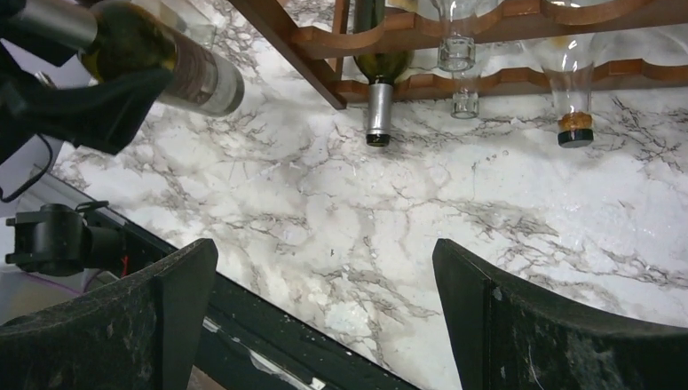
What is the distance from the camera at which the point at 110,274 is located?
60.4 centimetres

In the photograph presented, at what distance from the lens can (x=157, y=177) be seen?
60.6 centimetres

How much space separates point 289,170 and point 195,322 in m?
0.40

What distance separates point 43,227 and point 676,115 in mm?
723

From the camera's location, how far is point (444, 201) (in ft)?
1.44

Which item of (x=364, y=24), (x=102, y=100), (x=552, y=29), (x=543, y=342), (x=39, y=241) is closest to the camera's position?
(x=543, y=342)

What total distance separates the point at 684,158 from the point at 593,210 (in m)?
0.09

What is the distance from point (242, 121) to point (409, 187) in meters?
0.27

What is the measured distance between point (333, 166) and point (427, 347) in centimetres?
24.2

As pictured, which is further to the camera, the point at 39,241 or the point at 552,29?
the point at 39,241

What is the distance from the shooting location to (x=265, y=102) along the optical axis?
555 mm

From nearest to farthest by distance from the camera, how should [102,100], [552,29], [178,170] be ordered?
1. [102,100]
2. [552,29]
3. [178,170]

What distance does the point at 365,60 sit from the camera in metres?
0.44

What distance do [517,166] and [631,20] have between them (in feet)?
0.54

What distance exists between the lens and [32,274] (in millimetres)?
671

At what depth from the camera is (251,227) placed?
52.6 centimetres

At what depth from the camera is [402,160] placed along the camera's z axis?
18.33 inches

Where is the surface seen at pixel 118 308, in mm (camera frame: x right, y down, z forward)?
(-49, 25, 83)

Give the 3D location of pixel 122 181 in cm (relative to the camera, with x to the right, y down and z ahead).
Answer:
(-37.1, -2.2, 63.4)

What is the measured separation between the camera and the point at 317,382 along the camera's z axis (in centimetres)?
45.4

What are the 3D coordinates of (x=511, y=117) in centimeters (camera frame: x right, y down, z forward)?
(18.7, -8.6, 43.0)

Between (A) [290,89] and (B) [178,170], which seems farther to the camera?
(B) [178,170]
